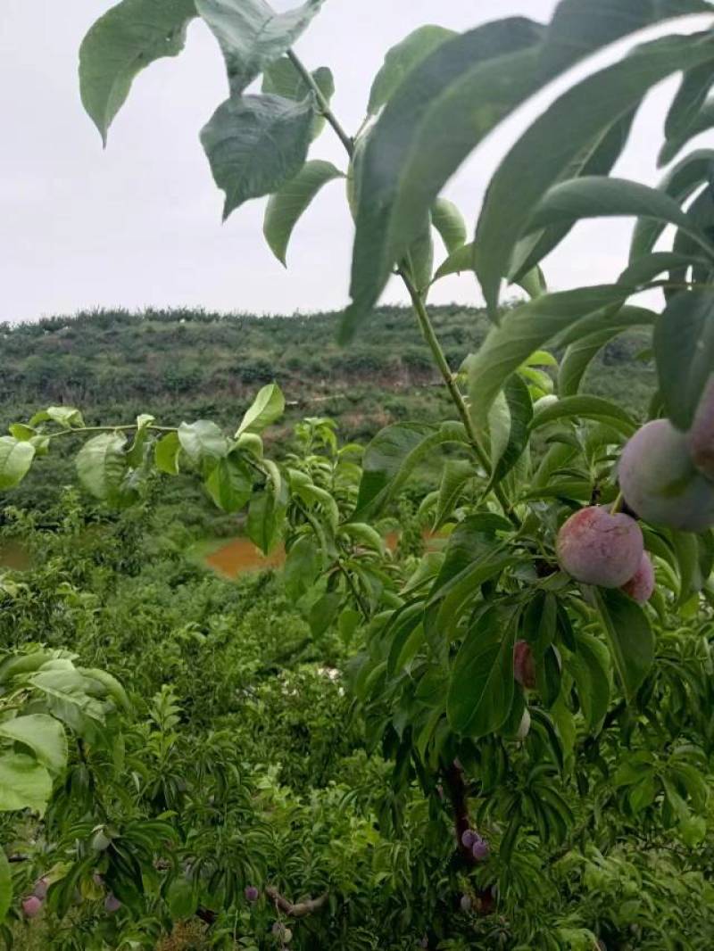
Between the unripe green plum seen at (x=600, y=547) and the green leaf seen at (x=430, y=144), the one that comes first in depth is the green leaf.
Measured across, the unripe green plum seen at (x=600, y=547) comes to 4cm.
